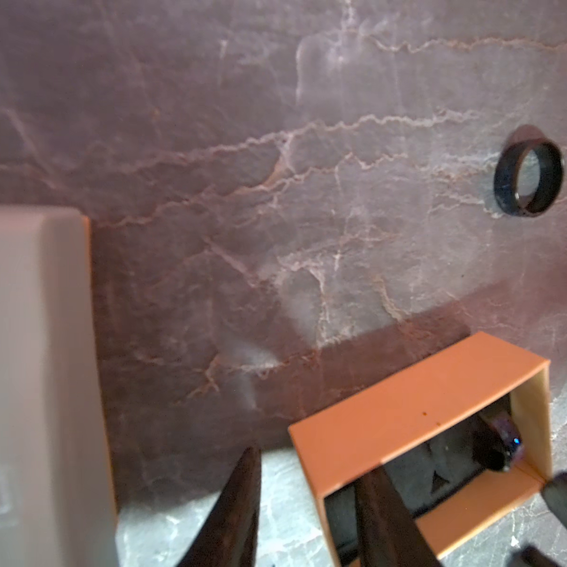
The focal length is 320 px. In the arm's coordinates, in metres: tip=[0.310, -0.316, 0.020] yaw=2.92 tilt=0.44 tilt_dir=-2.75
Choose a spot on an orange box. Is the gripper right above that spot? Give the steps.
Orange box: at (365, 430)
Going straight down, the gripper lands at: (307, 461)
Offset right in the image ≈ 0.015 m
Offset up in the image ≈ 0.013 m
Image right, in the arm's axes = (cos(yaw), sin(yaw)) = (cos(2.92), sin(2.92)) = (-0.976, 0.220)
Image up, in the arm's axes = (-sin(yaw), cos(yaw)) = (-0.220, -0.976)
Move = offset right × image right + offset up × image up = 0.015 × (-0.976, 0.220) + 0.013 × (-0.220, -0.976) = (-0.017, -0.009) m
Goal = tip + move = (0.310, -0.316) + (-0.017, -0.009) = (0.293, -0.325) m
Length of the move = √((-0.017)² + (-0.009)²) = 0.019 m
Lined up (within 0.02 m)? 0.019 < 0.02, so yes
